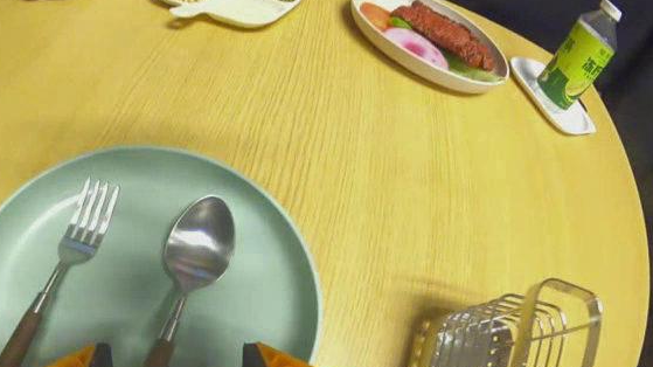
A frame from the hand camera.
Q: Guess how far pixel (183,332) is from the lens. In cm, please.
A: 18.8cm
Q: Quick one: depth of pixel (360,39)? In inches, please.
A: 16.0in
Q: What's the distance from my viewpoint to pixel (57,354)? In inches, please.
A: 6.0in
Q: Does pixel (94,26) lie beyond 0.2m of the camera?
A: yes
